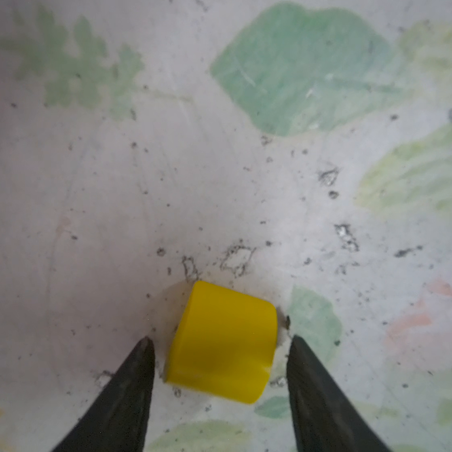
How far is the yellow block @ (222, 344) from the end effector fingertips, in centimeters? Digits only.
1.5

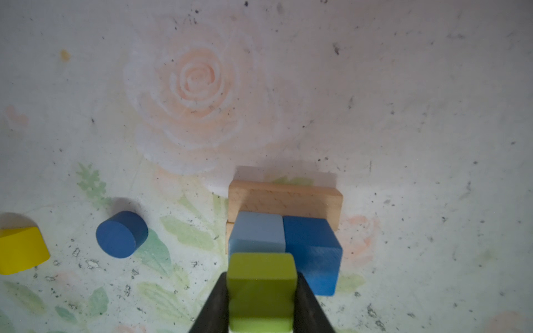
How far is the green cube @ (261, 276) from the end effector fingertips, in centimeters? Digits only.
1.7

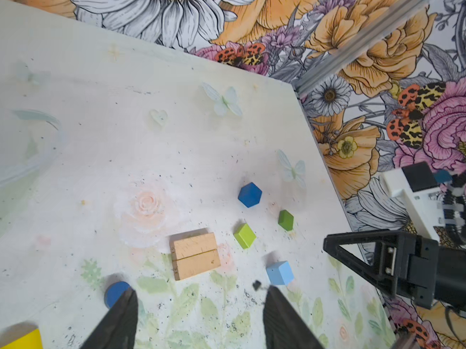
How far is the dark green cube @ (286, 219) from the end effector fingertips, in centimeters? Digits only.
44.8

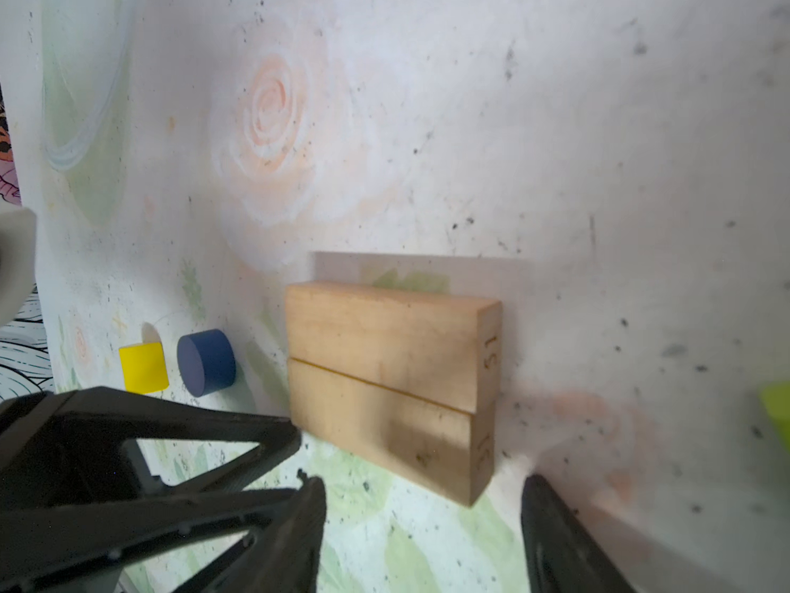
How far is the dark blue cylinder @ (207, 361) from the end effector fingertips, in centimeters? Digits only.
13.0

